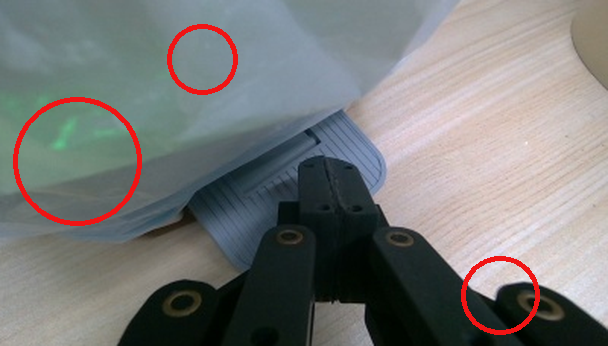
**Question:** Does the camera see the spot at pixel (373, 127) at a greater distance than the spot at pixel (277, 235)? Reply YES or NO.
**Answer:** YES

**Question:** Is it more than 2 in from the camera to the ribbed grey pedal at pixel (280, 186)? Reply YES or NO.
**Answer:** YES

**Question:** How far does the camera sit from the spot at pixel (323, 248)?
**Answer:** 3.0 in

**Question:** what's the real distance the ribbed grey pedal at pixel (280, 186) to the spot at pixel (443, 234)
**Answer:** 2.5 in

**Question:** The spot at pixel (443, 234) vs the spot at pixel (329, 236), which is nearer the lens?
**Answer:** the spot at pixel (329, 236)

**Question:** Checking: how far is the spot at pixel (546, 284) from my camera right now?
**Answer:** 4.6 in

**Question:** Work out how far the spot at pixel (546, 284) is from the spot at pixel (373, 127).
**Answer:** 3.4 in

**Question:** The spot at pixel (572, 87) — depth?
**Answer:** 6.7 in

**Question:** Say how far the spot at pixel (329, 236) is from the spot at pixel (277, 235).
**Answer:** 0.5 in

